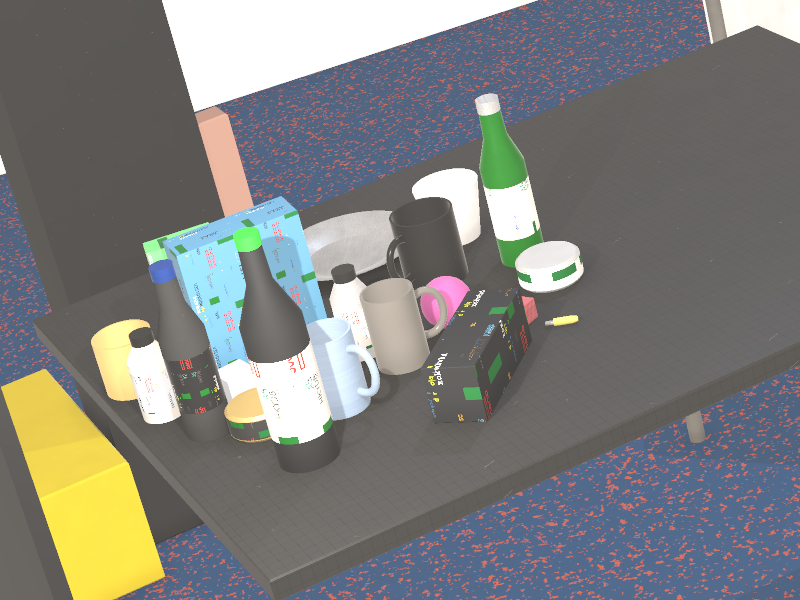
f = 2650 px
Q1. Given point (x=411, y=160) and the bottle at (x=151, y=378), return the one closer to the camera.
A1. The bottle at (x=151, y=378).

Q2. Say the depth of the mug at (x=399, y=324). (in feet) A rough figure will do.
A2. 11 feet.

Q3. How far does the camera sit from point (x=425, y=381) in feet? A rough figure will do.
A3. 10 feet.

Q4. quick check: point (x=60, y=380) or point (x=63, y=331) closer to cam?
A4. Point (x=63, y=331).

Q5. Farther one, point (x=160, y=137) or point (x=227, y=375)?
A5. Point (x=160, y=137).

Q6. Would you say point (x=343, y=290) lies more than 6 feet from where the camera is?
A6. Yes.

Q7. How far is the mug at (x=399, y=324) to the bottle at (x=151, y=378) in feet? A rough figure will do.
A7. 1 foot.

